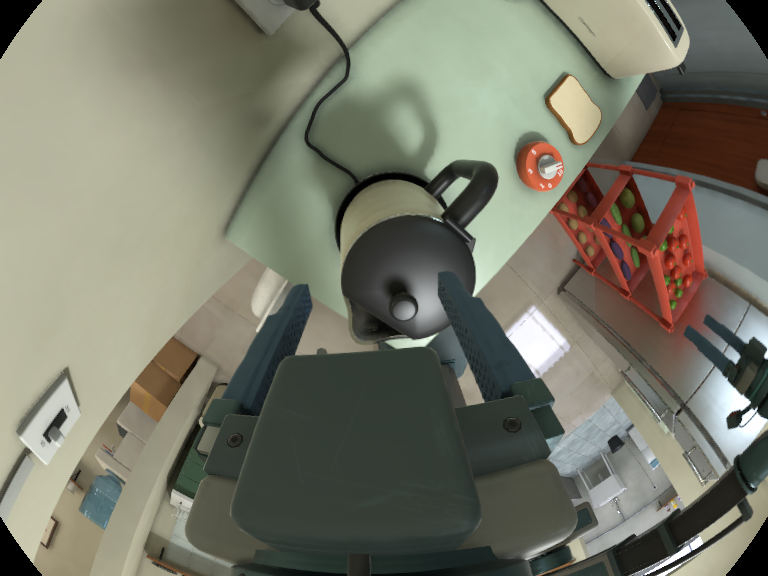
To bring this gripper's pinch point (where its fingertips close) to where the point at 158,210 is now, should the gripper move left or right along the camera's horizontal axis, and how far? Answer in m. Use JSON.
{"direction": "left", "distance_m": 0.212}

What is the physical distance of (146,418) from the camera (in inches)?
49.21

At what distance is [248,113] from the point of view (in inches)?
9.03

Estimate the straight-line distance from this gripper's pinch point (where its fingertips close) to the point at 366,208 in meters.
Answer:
0.124

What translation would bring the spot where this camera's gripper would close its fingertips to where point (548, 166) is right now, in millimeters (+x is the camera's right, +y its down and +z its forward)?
(259, -188, 162)

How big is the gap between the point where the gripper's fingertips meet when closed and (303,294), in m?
0.044

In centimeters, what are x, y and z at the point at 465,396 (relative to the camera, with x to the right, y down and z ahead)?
(60.7, 80.8, 183.3)

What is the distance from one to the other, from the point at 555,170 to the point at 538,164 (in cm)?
3.5

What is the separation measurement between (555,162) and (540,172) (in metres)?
0.032

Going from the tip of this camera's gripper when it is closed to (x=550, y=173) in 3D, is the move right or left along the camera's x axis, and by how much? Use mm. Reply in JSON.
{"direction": "right", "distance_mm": 274}

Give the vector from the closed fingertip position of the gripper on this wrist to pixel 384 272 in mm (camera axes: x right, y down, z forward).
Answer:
(7, -13, 46)

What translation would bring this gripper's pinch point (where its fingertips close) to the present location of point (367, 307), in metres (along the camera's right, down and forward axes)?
(-0.008, 0.016, 0.064)

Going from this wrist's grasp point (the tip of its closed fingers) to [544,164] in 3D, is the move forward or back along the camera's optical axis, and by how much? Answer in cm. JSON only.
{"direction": "forward", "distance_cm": 17.4}

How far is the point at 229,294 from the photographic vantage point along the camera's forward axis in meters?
1.402

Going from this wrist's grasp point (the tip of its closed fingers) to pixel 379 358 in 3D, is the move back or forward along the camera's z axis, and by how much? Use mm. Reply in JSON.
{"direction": "back", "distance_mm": 121}

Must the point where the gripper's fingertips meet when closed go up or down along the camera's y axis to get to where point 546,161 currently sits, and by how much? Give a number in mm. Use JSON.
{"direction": "up", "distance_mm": 202}

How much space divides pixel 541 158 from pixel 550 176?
0.034 meters

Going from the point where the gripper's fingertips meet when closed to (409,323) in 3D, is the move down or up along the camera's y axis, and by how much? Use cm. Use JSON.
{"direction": "down", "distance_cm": 3.1}

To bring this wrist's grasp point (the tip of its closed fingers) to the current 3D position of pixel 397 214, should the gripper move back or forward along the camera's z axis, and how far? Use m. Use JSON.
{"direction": "forward", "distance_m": 0.039}

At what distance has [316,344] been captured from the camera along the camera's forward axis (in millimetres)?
1568
